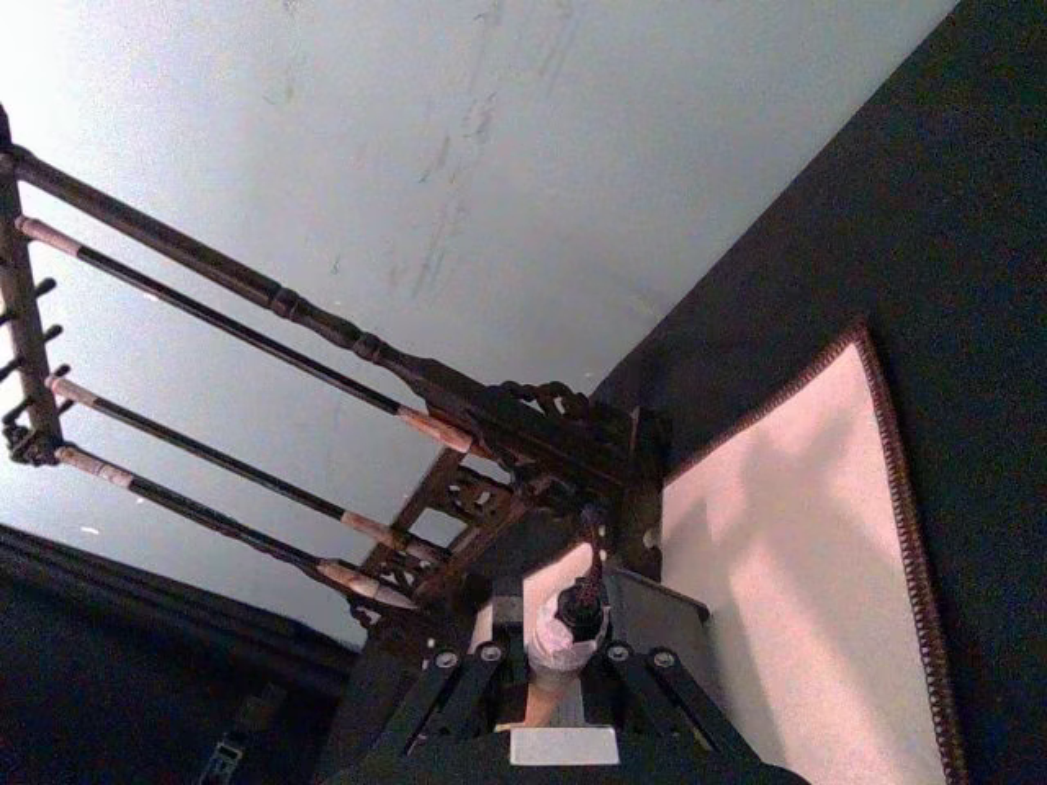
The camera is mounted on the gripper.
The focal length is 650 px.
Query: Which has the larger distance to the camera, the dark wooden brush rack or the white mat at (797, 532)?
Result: the dark wooden brush rack
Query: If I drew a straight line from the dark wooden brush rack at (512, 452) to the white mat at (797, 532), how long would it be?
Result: around 12.8 centimeters
